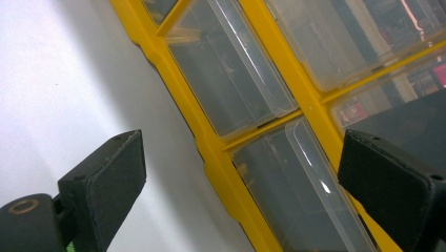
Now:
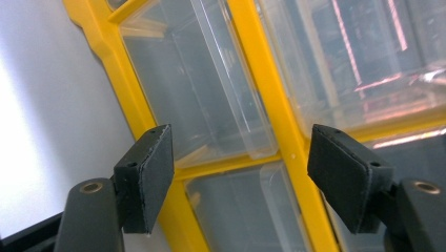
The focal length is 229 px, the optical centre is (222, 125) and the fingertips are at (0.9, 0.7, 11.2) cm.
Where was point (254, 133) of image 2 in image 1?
[275, 96]
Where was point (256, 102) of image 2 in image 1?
[272, 70]
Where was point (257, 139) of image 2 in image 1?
[278, 100]
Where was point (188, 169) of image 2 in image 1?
[232, 140]
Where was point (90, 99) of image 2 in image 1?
[151, 95]
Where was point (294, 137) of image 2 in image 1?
[308, 92]
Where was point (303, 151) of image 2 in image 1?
[318, 102]
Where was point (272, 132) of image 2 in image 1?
[290, 92]
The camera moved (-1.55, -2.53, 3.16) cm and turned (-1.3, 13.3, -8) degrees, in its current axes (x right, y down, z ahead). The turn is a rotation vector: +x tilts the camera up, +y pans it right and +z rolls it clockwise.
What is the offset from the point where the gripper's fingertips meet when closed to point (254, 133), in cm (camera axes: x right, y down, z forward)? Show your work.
Match in image 1: (275, 96)
Lens distortion: small
With the camera's turn undone = (275, 96) rotated by (1.3, -13.3, 8) degrees = (225, 95)
Shift in y = 95 - 133 = -38 px
Pixels from centre = 95 - 125 = -30 px
Depth = (focal length × move down - pixels from centre × move ahead) / shift = (229 × (-2.53) - (-30) × 3.16) / (-38) = (-579.37 - (-94.8)) / (-38) = -484.57 / (-38) = 12.8 cm
Right of the camera = (x - centre x) × depth / focal length = (254 - 222) × 12.8 / 229 = 1.8 cm
Down from the camera = (y - centre y) × depth / focal length = (133 - 125) × 12.8 / 229 = 0.4 cm
From the fingertips = (right, down, depth) - fingertips = (1.8, 0.4, 12.8) - (0.9, 0.7, 11.2) = (0.9, -0.3, 1.6) cm
Would the fingertips close on that exact spot? maybe
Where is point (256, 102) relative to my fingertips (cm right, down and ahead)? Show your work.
Match in image 1: (272, 70)
Lens distortion: small
With the camera's turn undone = (272, 70) rotated by (1.3, -13.3, 8) degrees = (226, 70)
Shift in y = 70 - 102 = -32 px
Pixels from centre = 70 - 125 = -55 px
Depth = (focal length × move down - pixels from centre × move ahead) / shift = (229 × (-2.53) - (-55) × 3.16) / (-32) = (-579.37 - (-173.8)) / (-32) = -405.57 / (-32) = 12.7 cm
Right of the camera = (x - centre x) × depth / focal length = (256 - 222) × 12.7 / 229 = 1.9 cm
Down from the camera = (y - centre y) × depth / focal length = (102 - 125) × 12.7 / 229 = -1.3 cm
From the fingertips = (right, down, depth) - fingertips = (1.9, -1.3, 12.7) - (0.9, 0.7, 11.2) = (1.0, -2.0, 1.5) cm
Would the fingertips close on that exact spot? no
